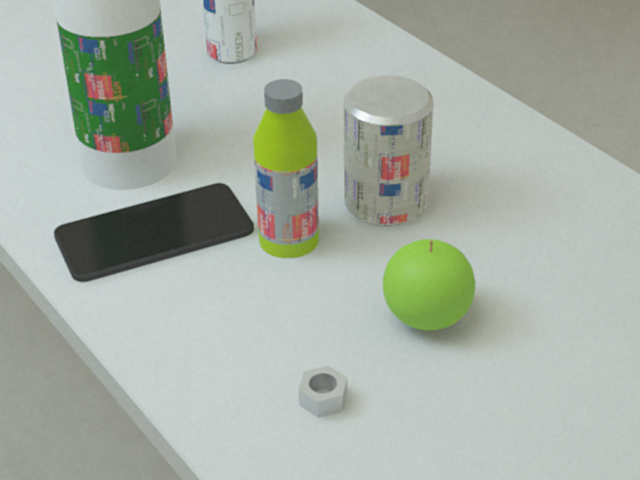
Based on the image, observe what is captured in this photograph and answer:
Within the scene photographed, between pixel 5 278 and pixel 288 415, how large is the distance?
117.6 cm

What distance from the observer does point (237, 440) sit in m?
0.85

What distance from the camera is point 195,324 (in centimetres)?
94.7

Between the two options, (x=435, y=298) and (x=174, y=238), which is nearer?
(x=435, y=298)

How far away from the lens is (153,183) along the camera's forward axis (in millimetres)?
1094

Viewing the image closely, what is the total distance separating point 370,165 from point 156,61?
0.20 metres

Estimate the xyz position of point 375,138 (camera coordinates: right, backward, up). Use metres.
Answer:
(0.045, -0.983, 0.082)

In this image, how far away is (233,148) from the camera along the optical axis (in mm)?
1137

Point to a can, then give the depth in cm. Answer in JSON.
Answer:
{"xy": [387, 149], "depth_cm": 98.7}

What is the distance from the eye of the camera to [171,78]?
1238mm

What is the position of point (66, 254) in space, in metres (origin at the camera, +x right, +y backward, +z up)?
(-0.210, -1.004, -0.012)

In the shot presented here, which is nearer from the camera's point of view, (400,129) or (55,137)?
(400,129)

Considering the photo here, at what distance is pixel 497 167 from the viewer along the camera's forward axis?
1.11 meters

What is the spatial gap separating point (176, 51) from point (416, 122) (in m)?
0.39

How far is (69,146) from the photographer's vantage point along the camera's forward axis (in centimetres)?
114.3

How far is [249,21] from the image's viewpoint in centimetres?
123.5

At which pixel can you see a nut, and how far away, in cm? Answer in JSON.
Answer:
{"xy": [321, 400], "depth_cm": 85.8}

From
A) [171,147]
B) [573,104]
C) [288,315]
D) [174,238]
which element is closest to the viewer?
[288,315]

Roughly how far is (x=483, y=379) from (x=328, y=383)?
0.12 metres
